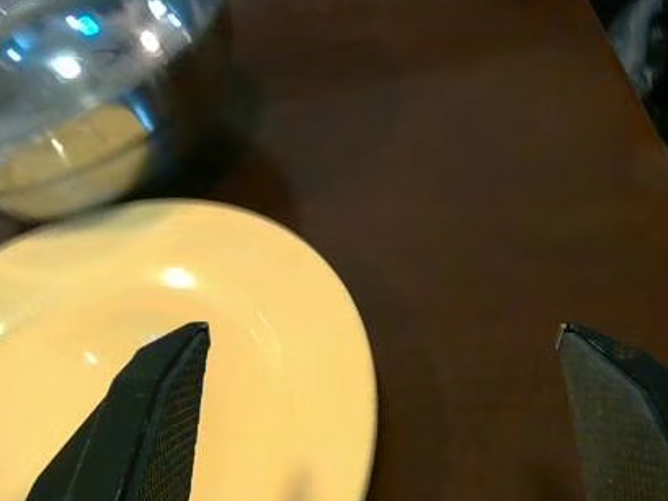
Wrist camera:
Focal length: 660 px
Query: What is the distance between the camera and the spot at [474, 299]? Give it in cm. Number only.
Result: 22.6
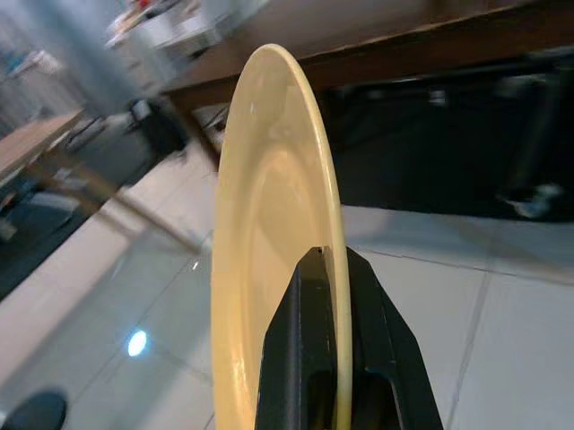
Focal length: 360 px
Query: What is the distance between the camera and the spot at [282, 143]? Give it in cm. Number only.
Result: 15.8
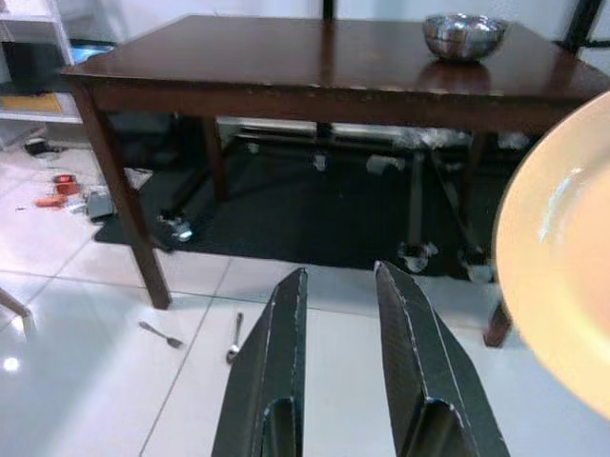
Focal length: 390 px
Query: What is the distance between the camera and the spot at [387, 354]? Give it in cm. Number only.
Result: 8.7
